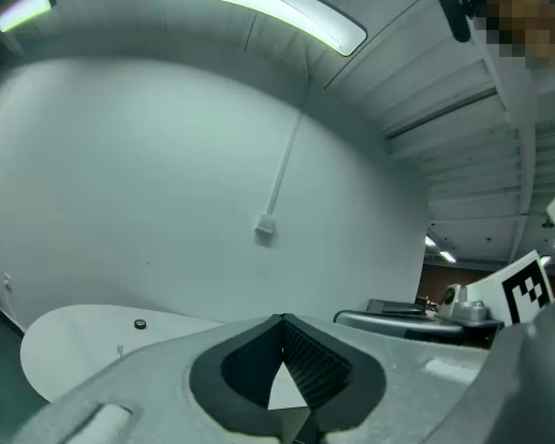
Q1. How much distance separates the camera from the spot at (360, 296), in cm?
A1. Its depth is about 108.5 cm.

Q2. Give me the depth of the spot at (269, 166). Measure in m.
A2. Roughly 0.928 m.

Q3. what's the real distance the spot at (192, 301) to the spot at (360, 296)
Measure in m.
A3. Straight line: 1.152 m.

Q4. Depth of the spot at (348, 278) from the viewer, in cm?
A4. Looks like 105.6 cm.

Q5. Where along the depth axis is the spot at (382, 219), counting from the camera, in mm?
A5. 1236 mm or so.

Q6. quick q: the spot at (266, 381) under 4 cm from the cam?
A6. No.

